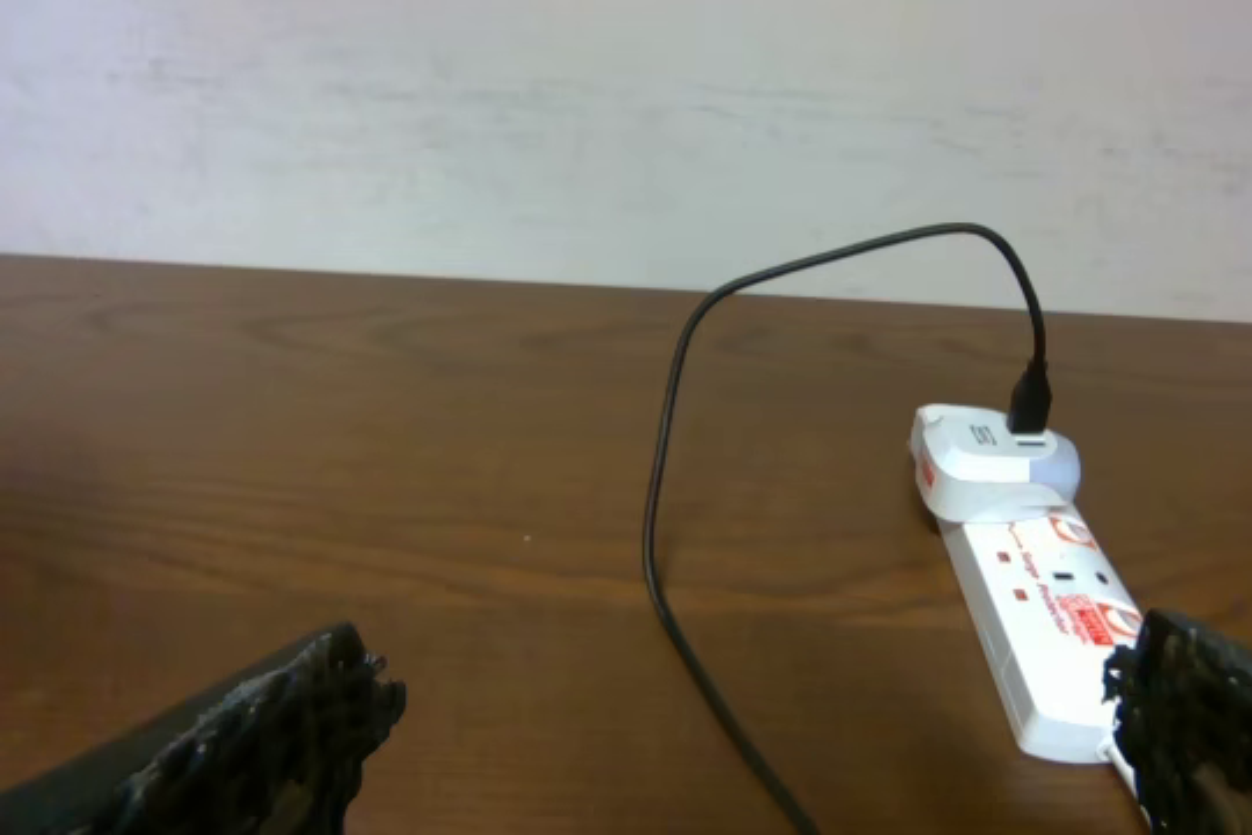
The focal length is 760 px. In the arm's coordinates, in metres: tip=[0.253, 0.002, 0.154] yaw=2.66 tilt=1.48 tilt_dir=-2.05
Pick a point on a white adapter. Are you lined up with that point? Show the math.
White adapter: at (1053, 611)
Going straight down, the gripper lands: below the image
Offset right in the image ≈ 0.128 m
Offset up in the image ≈ 0.154 m
Image right, in the arm's axes = (cos(yaw), sin(yaw)) = (cos(2.66), sin(2.66)) = (-0.886, 0.463)
Image up, in the arm's axes = (-sin(yaw), cos(yaw)) = (-0.463, -0.886)
Move = offset right · image right + offset up · image up = 0.128 · (-0.886, 0.463) + 0.154 · (-0.463, -0.886) = (-0.185, -0.077) m
Goal = tip + move = (0.253, 0.002) + (-0.185, -0.077) = (0.068, -0.075) m
Length of the move = √((-0.185)² + (-0.077)²) = 0.200 m
Lined up (within 0.02 m)? 0.200 ≥ 0.02, so no
